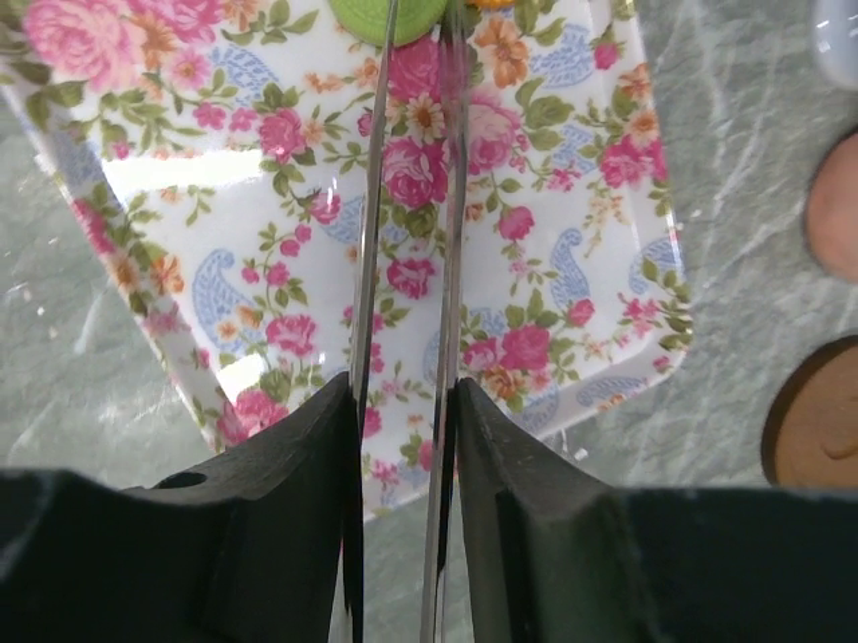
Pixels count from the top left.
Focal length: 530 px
Q1. how far do the fingers have to go forward to get to the floral tray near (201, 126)
A1. For the fingertips to be even with the floral tray, the arm must advance 0.089 metres.

Q2. how far do the fingers have to go forward to get to the green macaron
A2. For the fingertips to be even with the green macaron, the arm must advance 0.117 metres.

Q3. gripper has to go left to reach the floral tray? Write 1 for yes and 0 for no.
A3. 1

Q4. Is the gripper's aim off the green macaron by no more than 0.03 metres? Write 1 for yes and 0 for no.
A4. 0

